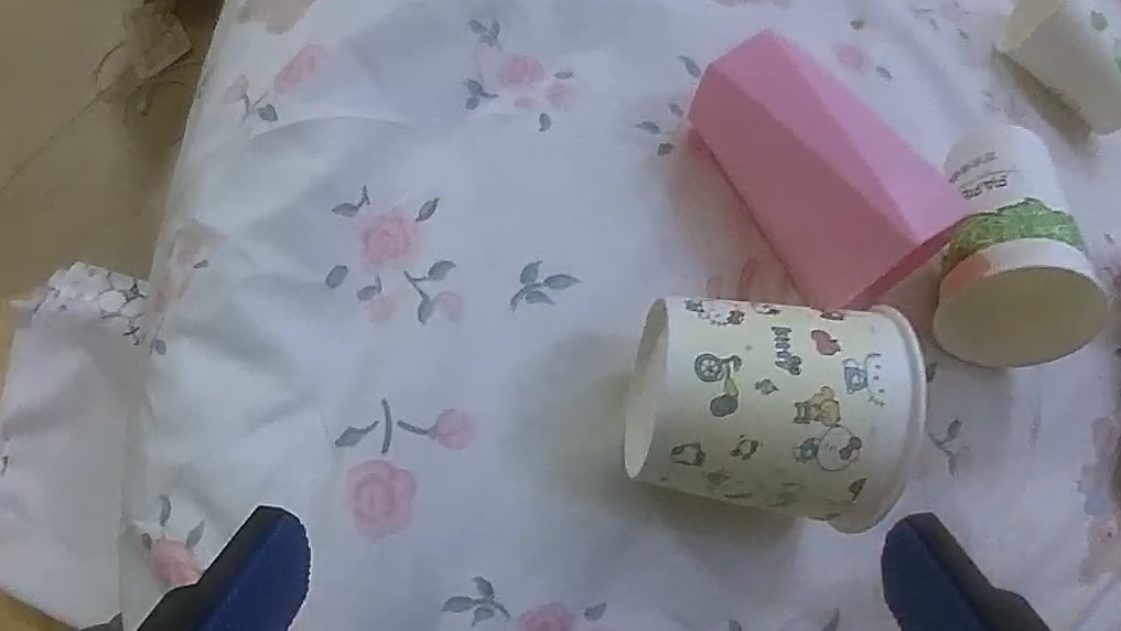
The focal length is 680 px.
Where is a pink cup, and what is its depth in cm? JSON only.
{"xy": [843, 199], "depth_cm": 19.9}
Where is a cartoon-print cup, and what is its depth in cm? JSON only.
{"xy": [752, 403], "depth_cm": 16.6}
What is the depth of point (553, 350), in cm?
21.5
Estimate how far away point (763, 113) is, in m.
0.213
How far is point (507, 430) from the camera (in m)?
0.201
